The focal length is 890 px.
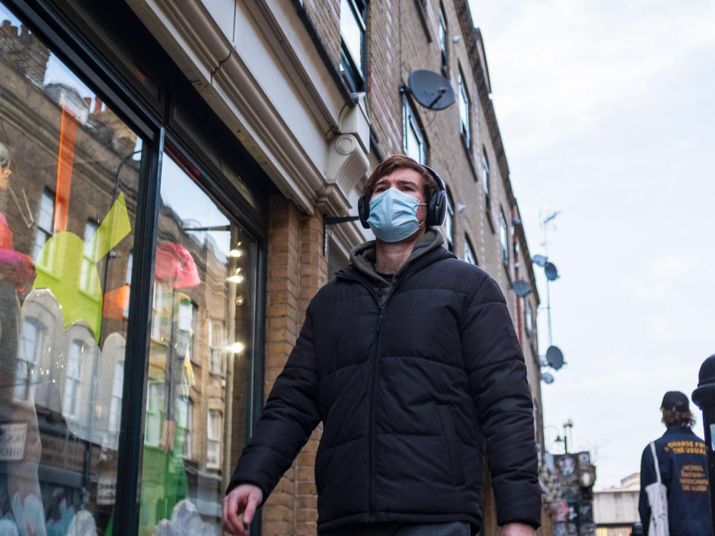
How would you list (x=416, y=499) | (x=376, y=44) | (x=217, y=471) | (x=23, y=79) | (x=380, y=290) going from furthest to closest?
1. (x=376, y=44)
2. (x=217, y=471)
3. (x=23, y=79)
4. (x=380, y=290)
5. (x=416, y=499)

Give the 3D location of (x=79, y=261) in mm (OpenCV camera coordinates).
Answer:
(-1279, -30, 4070)

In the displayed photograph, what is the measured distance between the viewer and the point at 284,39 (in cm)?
589

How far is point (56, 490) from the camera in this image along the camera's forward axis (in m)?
3.75

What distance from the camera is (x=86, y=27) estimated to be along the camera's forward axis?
418cm

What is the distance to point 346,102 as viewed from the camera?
7152mm

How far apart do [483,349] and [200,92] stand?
307 cm

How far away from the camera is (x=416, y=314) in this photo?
112 inches

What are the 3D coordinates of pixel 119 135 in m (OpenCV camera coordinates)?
(-1.22, -0.68, 4.55)

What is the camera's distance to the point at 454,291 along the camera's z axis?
2.91 meters

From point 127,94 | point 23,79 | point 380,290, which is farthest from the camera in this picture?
point 127,94

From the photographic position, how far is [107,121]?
4434mm

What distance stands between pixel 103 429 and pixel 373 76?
5.96 m

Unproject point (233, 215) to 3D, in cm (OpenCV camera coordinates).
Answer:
(-85, -36, 608)

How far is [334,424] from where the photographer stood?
2.81 m

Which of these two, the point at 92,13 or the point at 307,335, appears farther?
the point at 92,13

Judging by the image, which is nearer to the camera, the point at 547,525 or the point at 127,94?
the point at 127,94

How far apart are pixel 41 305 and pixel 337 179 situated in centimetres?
351

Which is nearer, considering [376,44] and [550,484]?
[376,44]

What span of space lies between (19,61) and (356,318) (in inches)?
74.6

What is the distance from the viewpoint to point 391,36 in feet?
34.8

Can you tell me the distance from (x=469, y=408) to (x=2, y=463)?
1868mm

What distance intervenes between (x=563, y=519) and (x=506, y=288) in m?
11.0
